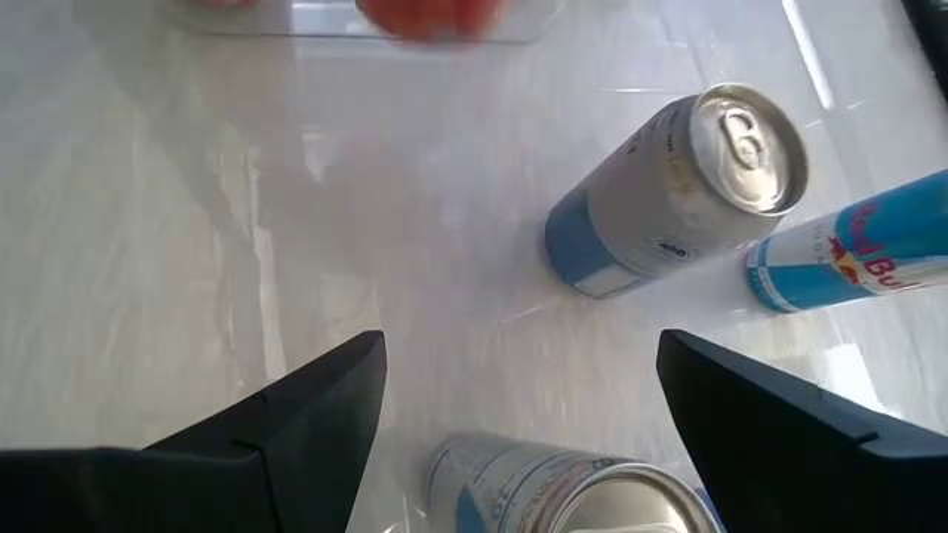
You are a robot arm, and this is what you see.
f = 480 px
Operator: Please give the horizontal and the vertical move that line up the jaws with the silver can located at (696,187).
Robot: 66 millimetres to the right, then 23 millimetres up
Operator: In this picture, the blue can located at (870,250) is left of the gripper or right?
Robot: Right
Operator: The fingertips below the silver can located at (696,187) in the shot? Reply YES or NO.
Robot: YES
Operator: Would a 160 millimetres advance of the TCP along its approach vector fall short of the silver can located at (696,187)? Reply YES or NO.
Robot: NO
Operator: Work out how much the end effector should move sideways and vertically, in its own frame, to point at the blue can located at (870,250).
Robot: 187 millimetres to the right, then 21 millimetres down
